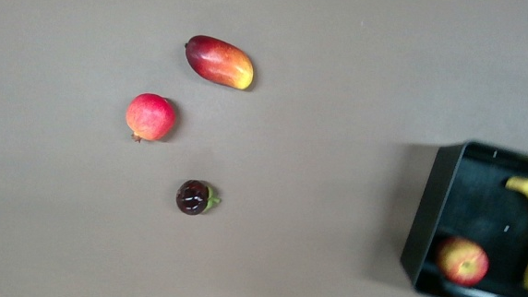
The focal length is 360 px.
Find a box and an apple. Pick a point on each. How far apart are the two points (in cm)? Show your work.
Box: at (434, 212), depth ≈ 53.7 cm
Apple: at (463, 261), depth ≈ 56.0 cm
Gap across the image ≈ 9.9 cm
Depth gap = 56.0 - 53.7 = 2.3 cm
Total distance = √(gap across the image² + depth gap²) = √(9.9² + 2.3²) = 10.2 cm
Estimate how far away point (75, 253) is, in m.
0.711
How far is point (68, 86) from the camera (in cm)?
66.4
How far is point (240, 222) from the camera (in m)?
0.661
